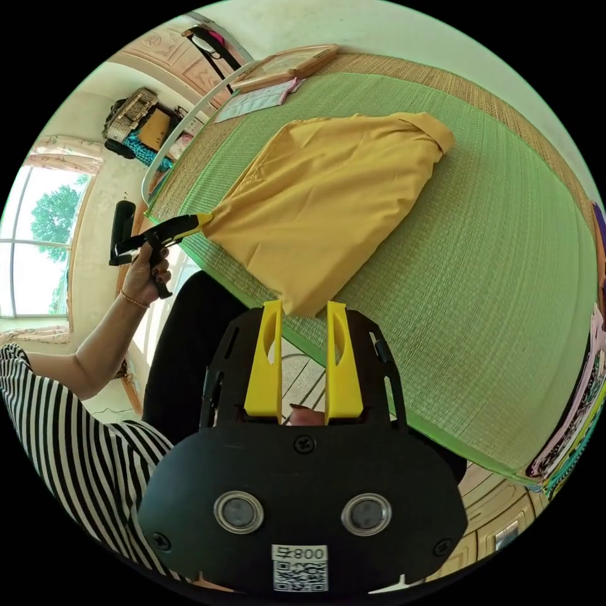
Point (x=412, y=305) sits 9.8 inches from the camera.
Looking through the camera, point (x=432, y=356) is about 9.1 inches away.
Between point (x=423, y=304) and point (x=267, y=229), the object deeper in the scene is point (x=267, y=229).
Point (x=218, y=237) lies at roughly 13.4 inches from the camera.
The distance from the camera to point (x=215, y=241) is 13.7 inches.
